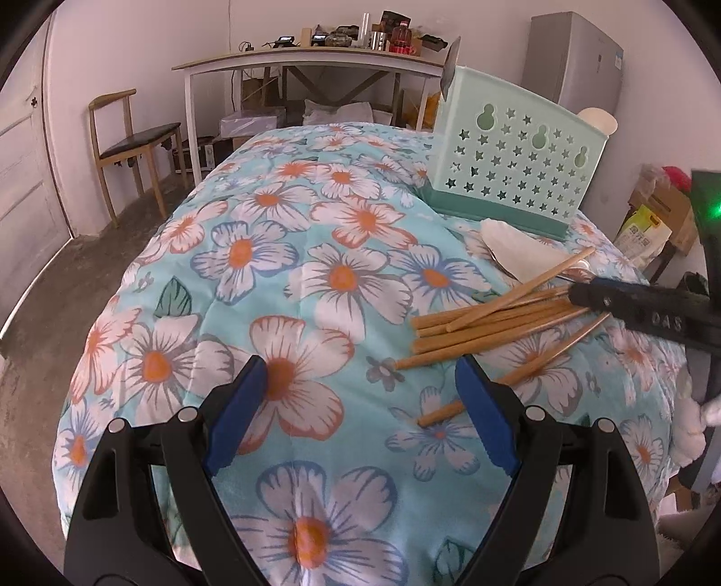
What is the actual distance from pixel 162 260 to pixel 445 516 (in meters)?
0.207

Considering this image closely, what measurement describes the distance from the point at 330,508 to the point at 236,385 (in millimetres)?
56

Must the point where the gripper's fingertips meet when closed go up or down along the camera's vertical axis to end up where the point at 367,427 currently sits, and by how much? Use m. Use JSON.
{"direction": "down", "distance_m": 0.020}

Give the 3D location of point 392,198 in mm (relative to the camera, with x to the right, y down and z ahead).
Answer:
(26, -78, 233)

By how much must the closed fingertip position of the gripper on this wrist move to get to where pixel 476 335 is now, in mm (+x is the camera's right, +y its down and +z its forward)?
(60, -9, 6)

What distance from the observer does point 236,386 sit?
86 millimetres

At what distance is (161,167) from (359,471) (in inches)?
82.56

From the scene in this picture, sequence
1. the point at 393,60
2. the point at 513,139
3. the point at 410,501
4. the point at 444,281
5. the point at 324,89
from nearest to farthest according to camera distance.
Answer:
the point at 410,501
the point at 444,281
the point at 513,139
the point at 393,60
the point at 324,89

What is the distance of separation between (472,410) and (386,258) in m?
0.106

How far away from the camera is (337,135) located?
346mm

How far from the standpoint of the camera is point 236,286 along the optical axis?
0.465 ft

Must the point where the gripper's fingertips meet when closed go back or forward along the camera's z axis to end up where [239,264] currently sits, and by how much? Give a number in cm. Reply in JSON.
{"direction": "forward", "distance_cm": 2.3}

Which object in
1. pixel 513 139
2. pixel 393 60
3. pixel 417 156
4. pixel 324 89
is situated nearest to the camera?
pixel 513 139

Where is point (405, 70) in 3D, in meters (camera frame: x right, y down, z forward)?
(0.183, -0.909, 0.897)

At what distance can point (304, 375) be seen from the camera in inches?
4.37

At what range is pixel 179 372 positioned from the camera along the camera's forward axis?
99mm

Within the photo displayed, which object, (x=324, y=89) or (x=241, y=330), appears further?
(x=324, y=89)

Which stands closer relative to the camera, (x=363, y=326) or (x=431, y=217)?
(x=363, y=326)

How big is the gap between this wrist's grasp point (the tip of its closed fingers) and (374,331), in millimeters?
15

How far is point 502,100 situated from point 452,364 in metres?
0.217

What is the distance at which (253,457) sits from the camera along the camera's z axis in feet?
0.274

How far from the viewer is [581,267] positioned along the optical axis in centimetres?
21.7

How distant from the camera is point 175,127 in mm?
1019

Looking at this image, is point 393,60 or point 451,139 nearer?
point 451,139

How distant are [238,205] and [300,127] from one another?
1.051 feet

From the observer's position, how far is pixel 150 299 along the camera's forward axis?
0.125 metres

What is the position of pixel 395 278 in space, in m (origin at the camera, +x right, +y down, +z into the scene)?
(0.019, -0.005, 0.160)
